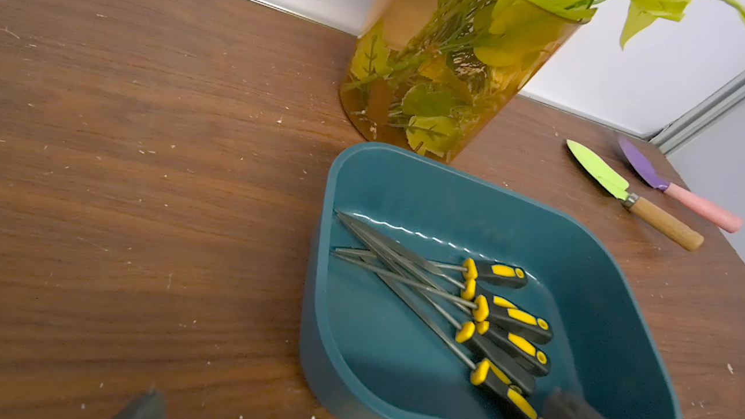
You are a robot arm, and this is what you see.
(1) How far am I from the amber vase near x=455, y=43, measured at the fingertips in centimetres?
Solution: roughly 27.2 cm
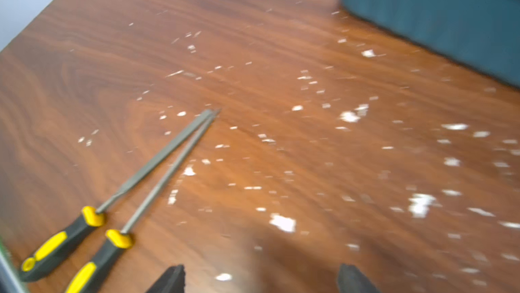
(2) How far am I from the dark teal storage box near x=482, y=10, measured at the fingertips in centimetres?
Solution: roughly 18.7 cm
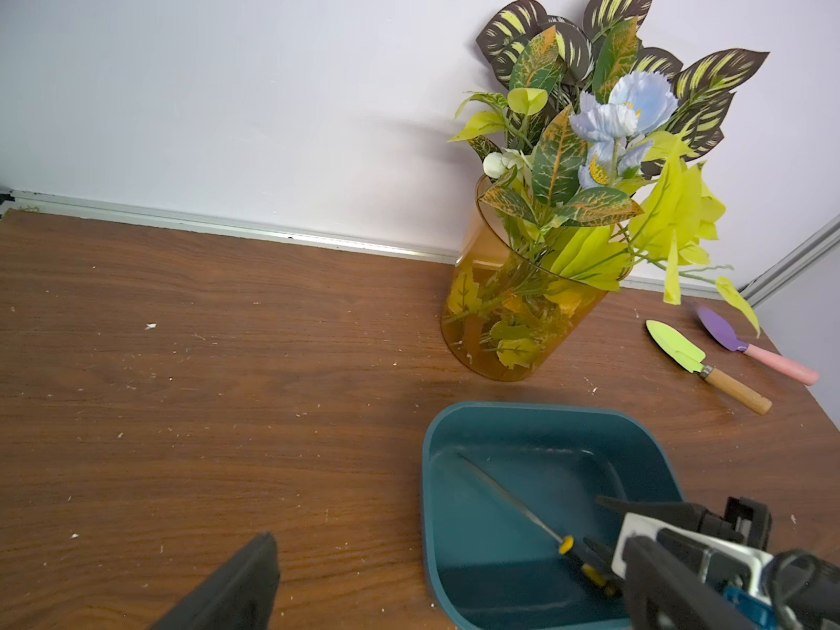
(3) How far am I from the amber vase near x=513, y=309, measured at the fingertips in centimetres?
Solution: roughly 28.6 cm
